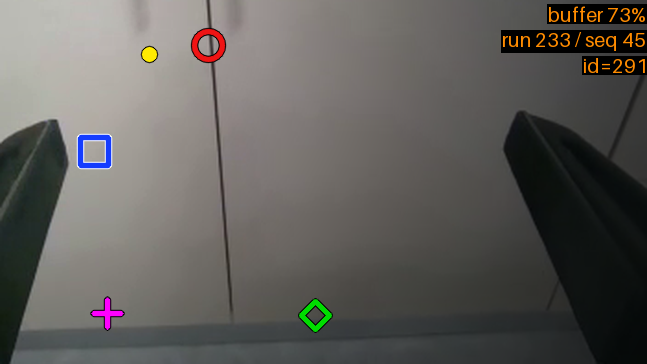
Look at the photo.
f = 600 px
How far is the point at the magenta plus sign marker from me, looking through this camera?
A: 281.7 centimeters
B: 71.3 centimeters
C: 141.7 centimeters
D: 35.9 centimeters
B
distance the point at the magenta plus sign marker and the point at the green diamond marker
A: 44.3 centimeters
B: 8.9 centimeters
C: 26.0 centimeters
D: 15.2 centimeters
C
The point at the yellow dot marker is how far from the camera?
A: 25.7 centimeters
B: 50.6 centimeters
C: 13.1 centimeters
B
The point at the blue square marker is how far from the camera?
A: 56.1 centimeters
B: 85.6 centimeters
A
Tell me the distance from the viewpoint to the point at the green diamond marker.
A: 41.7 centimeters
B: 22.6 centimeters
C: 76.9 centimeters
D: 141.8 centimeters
C
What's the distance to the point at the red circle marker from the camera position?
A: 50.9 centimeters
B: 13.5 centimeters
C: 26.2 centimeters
A
